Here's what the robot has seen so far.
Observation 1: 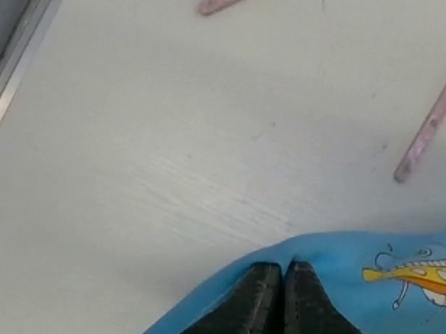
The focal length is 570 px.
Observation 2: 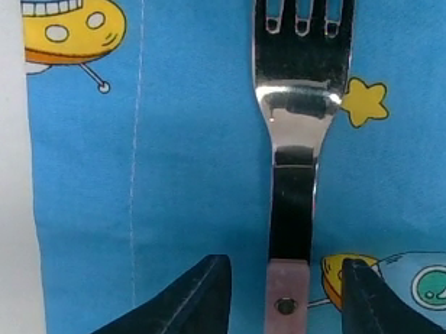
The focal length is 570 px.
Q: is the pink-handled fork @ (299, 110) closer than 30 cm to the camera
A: Yes
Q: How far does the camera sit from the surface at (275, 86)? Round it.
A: 14 cm
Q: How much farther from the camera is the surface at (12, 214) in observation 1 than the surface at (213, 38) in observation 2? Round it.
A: 32 cm
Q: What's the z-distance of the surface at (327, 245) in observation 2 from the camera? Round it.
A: 15 cm
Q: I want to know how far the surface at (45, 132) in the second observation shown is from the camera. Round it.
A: 16 cm
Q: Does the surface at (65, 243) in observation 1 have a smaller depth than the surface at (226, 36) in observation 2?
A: No
